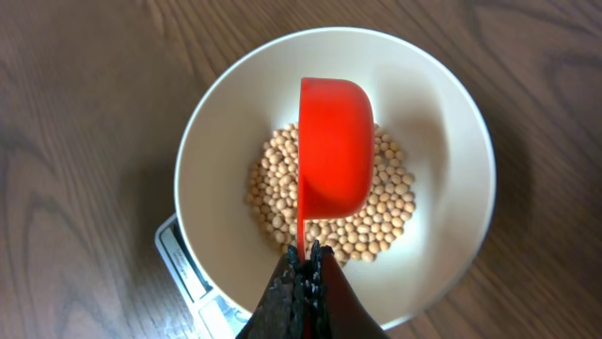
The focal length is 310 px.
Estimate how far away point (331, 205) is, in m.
0.11
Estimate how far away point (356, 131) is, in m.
0.11
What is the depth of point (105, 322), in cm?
26.5
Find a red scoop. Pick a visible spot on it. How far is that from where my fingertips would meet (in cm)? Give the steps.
Where the fingertips would meet: pixel (297, 280), depth ≈ 9.5 cm
Red scoop: pixel (334, 141), depth ≈ 10.5 cm
Ahead = object depth - fingertip depth = 10.5 - 9.5 = 1.0 cm
Right of the fingertips ≈ 1.3 cm
Down from the fingertips ≈ -4.4 cm
Total distance = √(ahead² + right² + down²) = √(1.0² + 1.3² + (-4.4)²) = 4.7 cm
